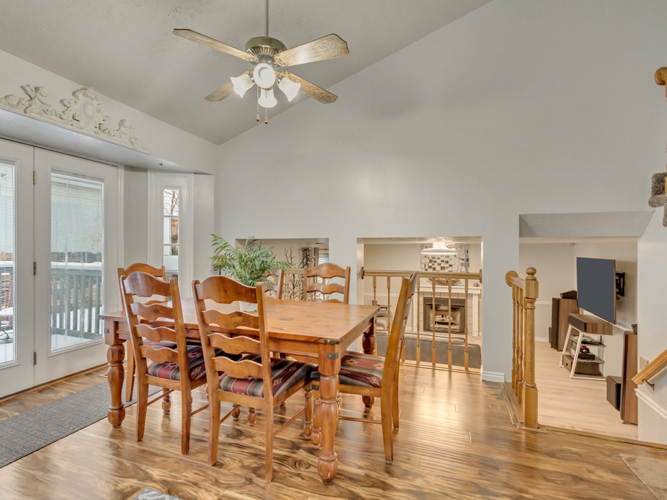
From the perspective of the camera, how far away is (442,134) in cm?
345

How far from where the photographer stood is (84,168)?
3306mm

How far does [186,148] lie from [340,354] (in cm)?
324

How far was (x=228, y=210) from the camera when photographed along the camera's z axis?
4344 mm

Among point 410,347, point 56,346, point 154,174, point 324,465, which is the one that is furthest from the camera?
point 410,347

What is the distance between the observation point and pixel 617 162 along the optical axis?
9.85 ft

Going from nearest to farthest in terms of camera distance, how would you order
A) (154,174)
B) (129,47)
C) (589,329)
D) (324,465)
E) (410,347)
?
(324,465) → (129,47) → (154,174) → (589,329) → (410,347)

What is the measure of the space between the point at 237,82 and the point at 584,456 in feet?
9.56

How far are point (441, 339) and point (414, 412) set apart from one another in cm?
440

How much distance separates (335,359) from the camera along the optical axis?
1.66 metres

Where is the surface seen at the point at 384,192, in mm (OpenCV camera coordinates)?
(531, -611, 3676)

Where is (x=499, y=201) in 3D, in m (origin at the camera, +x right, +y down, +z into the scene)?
(1.55, -0.45, 3.28)

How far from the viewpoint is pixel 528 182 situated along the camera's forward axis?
320 centimetres

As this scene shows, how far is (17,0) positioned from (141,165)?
1.84 meters

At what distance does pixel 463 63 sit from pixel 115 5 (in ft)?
9.61

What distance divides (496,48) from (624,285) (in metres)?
3.67

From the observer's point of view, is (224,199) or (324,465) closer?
(324,465)

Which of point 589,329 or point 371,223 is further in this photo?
point 589,329

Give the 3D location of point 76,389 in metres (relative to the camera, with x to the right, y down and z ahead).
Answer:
(-2.19, 1.19, 2.89)

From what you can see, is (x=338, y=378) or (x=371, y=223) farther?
(x=371, y=223)

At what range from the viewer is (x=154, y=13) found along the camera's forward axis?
94.6 inches

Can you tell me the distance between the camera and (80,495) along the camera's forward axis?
1597 millimetres

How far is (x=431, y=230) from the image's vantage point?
350 cm
